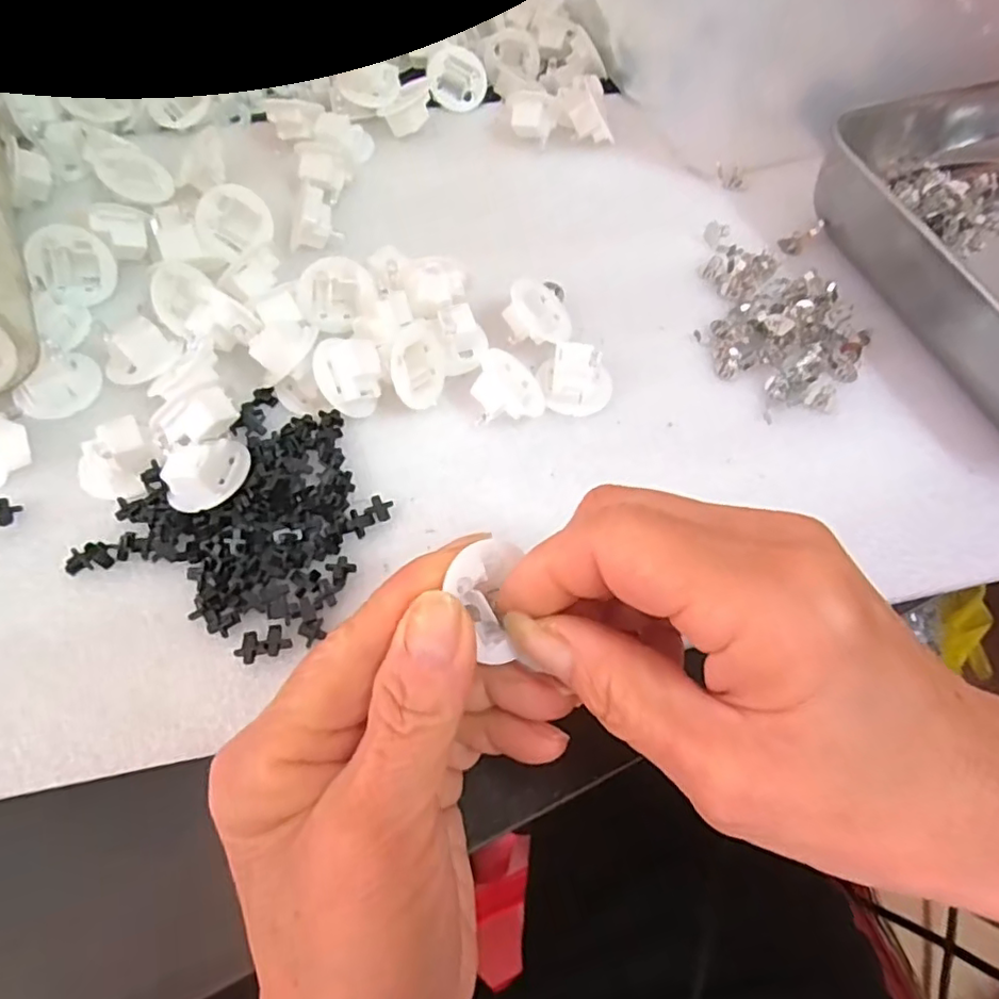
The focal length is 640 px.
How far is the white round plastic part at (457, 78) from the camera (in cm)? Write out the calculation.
Opposite edges: (457, 45), (457, 113)
True size ≈ 3.8 cm
Size in pixels = 113 − 45 = 68 px
Distance = focal length × true size ÷ size in pixels = 640 × 3.8 ÷ 68 = 35.8 cm
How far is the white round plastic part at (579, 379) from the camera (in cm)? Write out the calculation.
Opposite edges: (575, 341), (575, 417)
True size ≈ 3.2 cm
Size in pixels = 417 − 341 = 76 px
Distance = focal length × true size ÷ size in pixels = 640 × 3.2 ÷ 76 = 26.9 cm
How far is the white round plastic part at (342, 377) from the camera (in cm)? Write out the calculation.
Opposite edges: (348, 338), (348, 417)
True size ≈ 3.2 cm
Size in pixels = 417 − 338 = 79 px
Distance = focal length × true size ÷ size in pixels = 640 × 3.2 ÷ 79 = 25.9 cm
